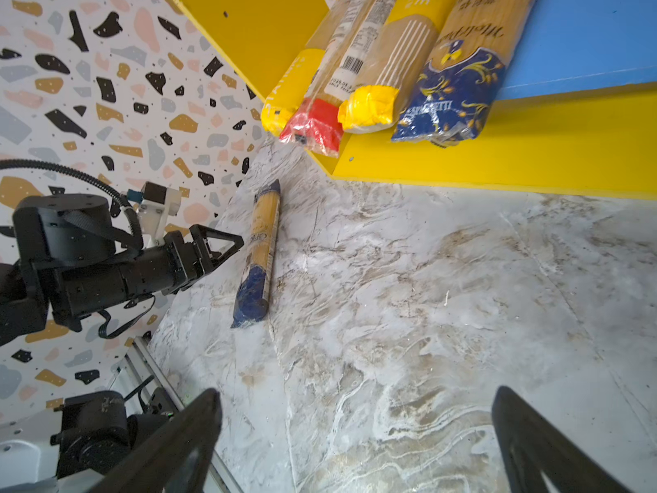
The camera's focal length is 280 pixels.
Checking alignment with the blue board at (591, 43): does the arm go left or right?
From what I can see, right.
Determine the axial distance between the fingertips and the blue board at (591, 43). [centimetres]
Something like 18.7 centimetres.
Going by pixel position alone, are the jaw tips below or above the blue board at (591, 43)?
The jaw tips appear below the blue board at (591, 43) in the photo.
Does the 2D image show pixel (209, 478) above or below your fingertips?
Pixel (209, 478) appears below the fingertips in the 2D image.
